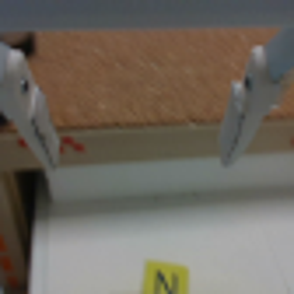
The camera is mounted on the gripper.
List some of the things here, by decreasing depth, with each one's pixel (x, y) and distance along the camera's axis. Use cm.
1. brown cardboard box: [12, 215]; 32.8 cm
2. yellow sticky note: [162, 278]; 27.5 cm

